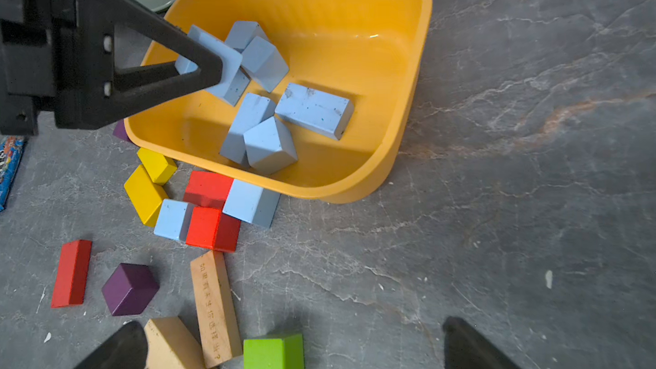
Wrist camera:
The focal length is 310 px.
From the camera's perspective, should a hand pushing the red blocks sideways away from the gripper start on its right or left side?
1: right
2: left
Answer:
1
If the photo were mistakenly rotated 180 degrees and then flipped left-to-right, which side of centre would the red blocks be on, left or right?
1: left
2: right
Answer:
1
